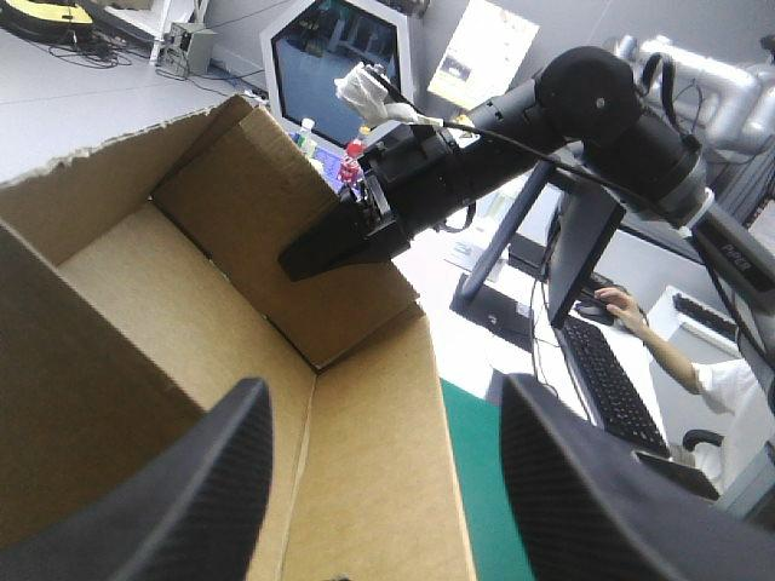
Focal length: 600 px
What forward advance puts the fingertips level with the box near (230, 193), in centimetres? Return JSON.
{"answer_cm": 30.7}
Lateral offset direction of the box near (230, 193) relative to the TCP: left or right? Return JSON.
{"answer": "left"}
